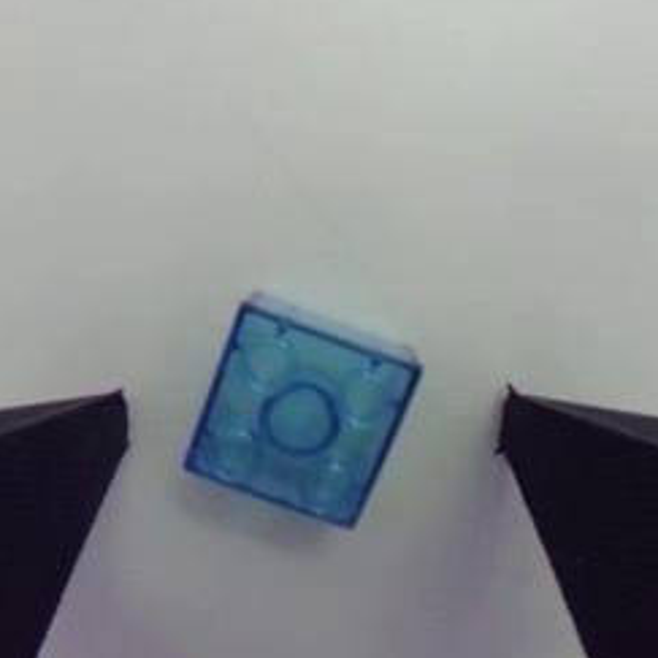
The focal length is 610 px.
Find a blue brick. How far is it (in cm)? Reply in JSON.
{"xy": [312, 391], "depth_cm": 9.9}
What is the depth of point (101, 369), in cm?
11.7
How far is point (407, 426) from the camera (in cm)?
11.5
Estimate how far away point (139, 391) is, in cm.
11.7
